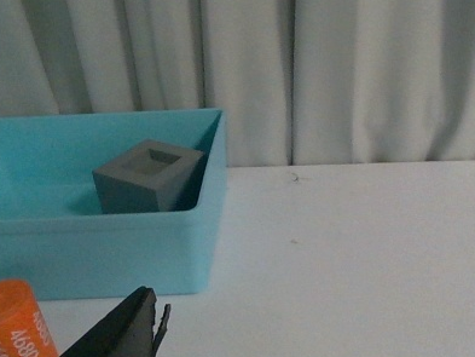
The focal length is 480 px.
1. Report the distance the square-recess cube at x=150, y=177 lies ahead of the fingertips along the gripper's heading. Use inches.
Around 14.2 inches to go.
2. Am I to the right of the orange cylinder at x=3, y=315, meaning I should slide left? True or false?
true
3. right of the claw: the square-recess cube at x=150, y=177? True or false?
false
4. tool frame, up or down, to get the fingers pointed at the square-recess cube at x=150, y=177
Move down.
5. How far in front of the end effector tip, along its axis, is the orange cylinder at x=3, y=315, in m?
Around 0.175 meters forward.
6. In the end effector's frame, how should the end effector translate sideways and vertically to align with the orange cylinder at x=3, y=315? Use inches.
The gripper should go 8.6 inches left and 7.4 inches down.
